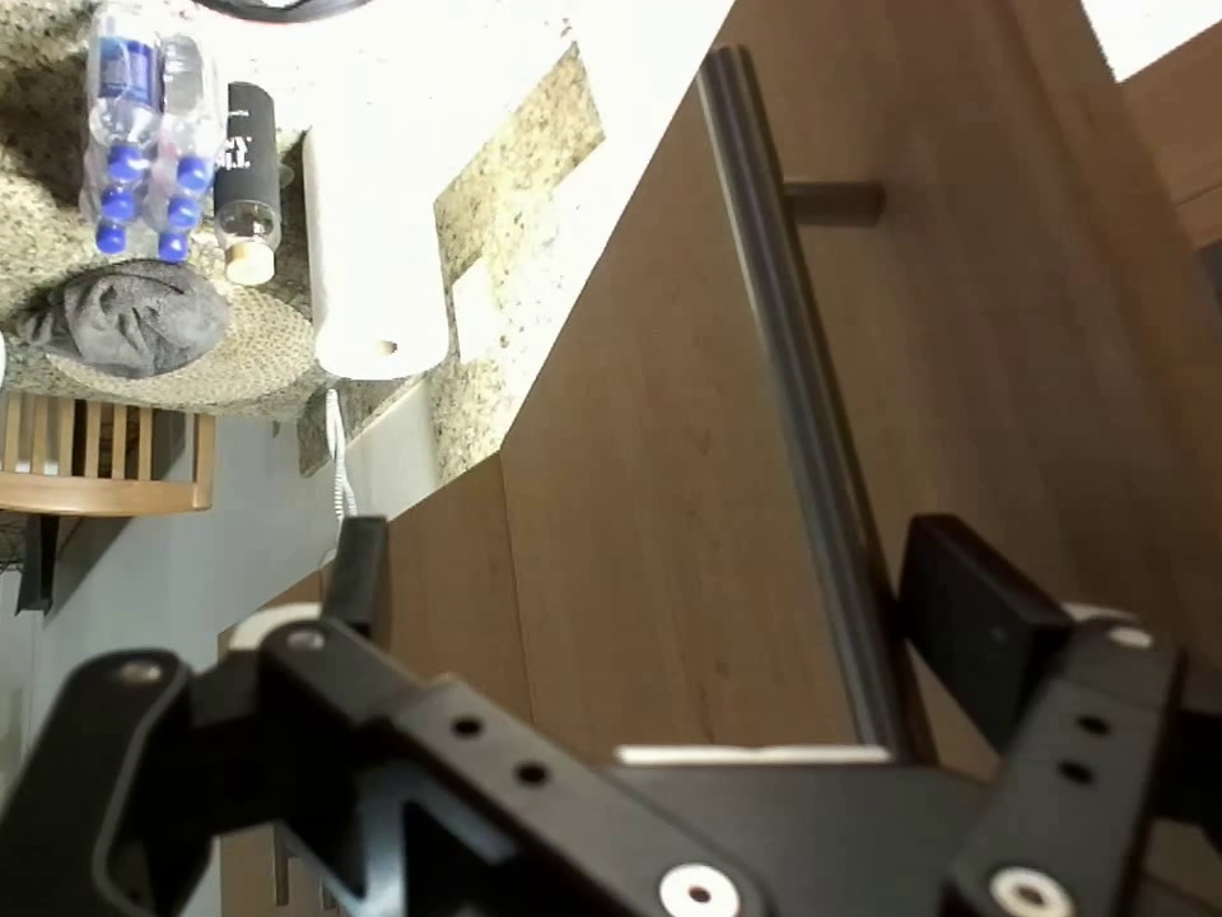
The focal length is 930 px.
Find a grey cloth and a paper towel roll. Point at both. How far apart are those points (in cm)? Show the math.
Grey cloth: at (138, 316), depth: about 115.8 cm
Paper towel roll: at (369, 201), depth: about 109.0 cm
Gap in the image plane: about 32.0 cm
Depth gap = 115.8 - 109.0 = 6.8 cm
Straight-line distance = sqrt(gap in the image plane^2 + depth gap^2) = sqrt(32.0^2 + 6.8^2) = 32.7 cm
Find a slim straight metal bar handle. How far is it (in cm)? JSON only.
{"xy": [861, 590], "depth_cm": 15.3}
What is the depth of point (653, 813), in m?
0.078
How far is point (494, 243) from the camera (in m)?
1.163
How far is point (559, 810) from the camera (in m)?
0.081
